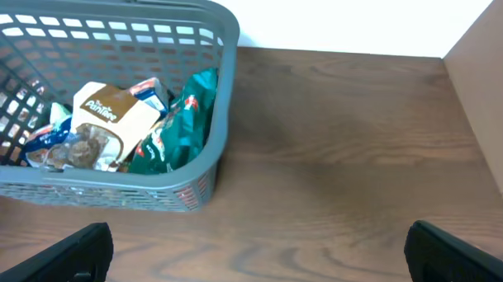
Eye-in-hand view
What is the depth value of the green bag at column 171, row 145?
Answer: roughly 387 mm
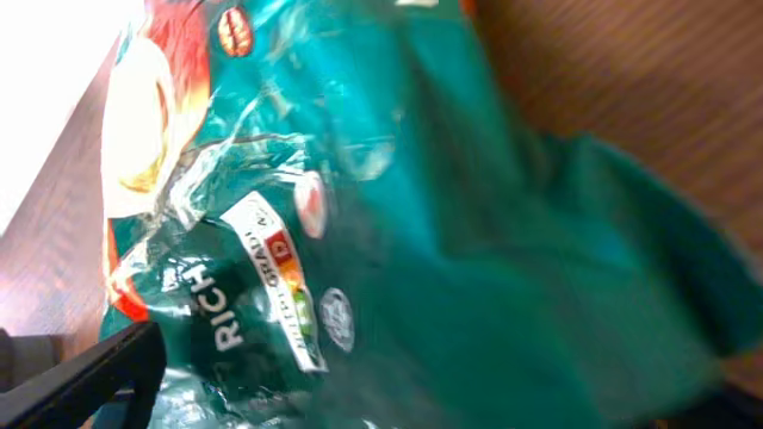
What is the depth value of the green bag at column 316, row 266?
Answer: roughly 87 mm
